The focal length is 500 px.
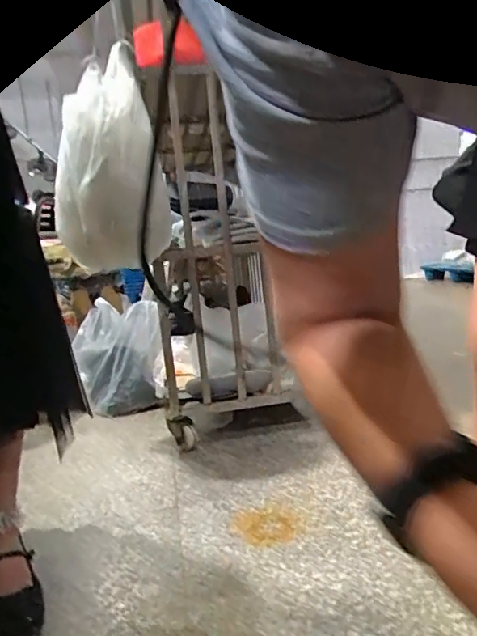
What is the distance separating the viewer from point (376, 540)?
888mm

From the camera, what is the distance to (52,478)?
1.317 m

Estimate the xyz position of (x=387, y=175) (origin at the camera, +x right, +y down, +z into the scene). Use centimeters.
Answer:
(7.5, -7.1, 24.9)

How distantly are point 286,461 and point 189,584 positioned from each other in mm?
485

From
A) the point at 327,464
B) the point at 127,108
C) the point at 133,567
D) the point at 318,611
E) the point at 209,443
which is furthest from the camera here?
the point at 209,443

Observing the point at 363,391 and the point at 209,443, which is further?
the point at 209,443

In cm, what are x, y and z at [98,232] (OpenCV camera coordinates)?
(-30.6, -18.6, 108.2)

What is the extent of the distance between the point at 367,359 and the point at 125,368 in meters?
1.619

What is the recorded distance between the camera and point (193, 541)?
0.948 m

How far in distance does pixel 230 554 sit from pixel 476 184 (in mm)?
753

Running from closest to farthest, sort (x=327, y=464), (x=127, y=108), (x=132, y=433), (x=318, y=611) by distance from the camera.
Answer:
1. (x=318, y=611)
2. (x=127, y=108)
3. (x=327, y=464)
4. (x=132, y=433)

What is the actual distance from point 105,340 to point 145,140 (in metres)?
0.952

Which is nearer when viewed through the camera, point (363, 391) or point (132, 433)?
point (363, 391)

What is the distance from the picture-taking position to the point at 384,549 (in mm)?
859

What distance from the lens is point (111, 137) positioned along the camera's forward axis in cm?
107.5

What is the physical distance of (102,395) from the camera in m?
1.820

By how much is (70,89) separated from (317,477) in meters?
1.039

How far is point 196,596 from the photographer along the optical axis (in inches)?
31.29

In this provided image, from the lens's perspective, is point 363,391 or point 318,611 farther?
point 318,611

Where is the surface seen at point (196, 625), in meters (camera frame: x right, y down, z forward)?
(-0.063, 0.455, 0.733)

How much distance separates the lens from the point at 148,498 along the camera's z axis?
113.1 cm

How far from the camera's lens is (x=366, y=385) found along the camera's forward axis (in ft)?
0.893

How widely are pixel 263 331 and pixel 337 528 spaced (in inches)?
24.39
